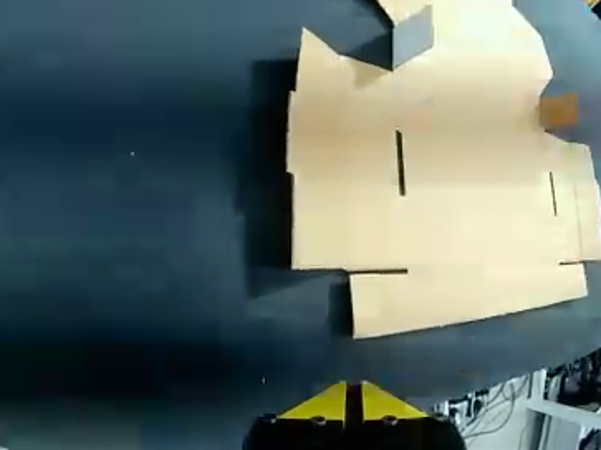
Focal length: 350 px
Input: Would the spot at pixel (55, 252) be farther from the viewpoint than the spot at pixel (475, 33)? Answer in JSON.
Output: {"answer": false}
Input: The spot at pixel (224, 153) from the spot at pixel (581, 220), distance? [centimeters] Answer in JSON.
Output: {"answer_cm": 35.8}
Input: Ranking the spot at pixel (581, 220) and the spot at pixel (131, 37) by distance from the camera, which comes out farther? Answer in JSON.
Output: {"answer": "spot at pixel (581, 220)"}
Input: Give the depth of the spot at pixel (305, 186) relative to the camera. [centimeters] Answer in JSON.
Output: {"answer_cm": 17.4}
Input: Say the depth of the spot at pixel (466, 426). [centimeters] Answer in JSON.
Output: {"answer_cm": 112.4}
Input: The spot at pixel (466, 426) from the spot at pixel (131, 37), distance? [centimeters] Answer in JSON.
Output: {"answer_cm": 152.7}
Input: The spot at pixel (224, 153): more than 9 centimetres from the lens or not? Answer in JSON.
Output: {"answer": true}
